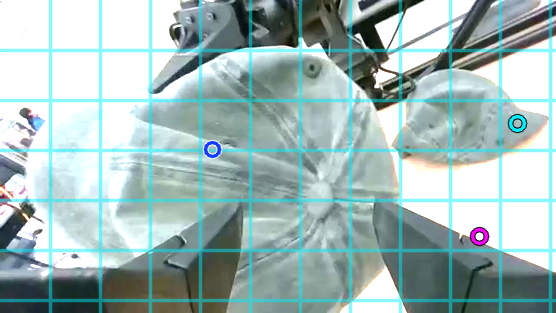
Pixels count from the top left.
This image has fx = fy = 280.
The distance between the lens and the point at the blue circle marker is 132 millimetres.
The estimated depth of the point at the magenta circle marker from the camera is 366 millimetres.
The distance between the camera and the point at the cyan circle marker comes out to 410 millimetres.
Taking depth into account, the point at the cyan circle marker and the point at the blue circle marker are 474 millimetres apart.
